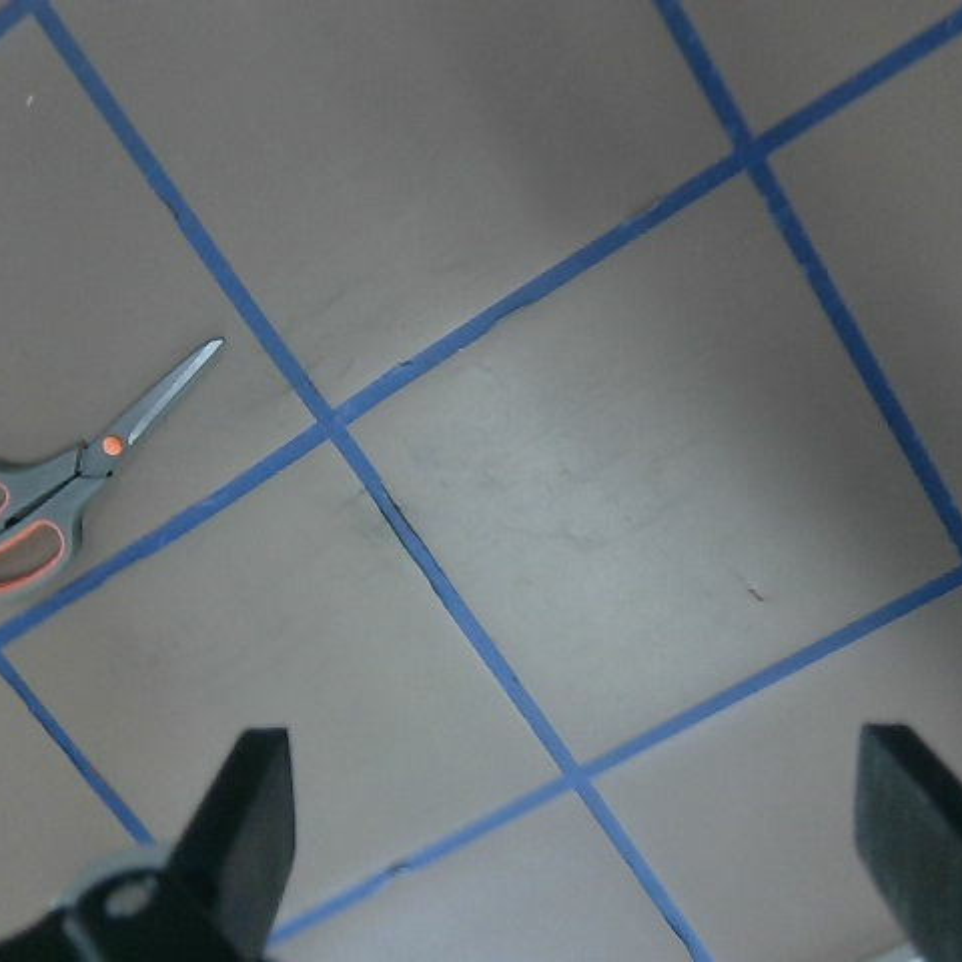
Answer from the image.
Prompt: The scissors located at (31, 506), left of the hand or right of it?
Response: left

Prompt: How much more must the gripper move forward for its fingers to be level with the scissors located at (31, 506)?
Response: 32.3 centimetres or so.

